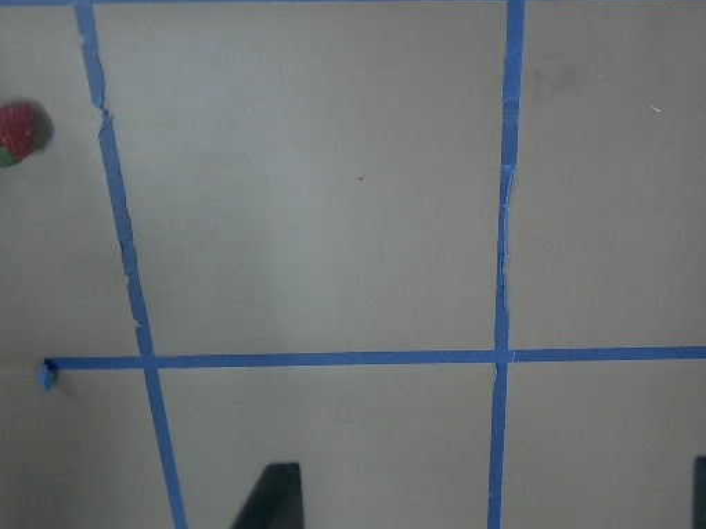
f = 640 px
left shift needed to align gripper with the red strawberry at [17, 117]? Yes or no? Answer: yes
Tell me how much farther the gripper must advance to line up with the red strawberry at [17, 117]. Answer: approximately 215 mm
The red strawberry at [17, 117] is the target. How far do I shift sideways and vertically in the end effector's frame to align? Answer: 259 mm to the left, then 108 mm up
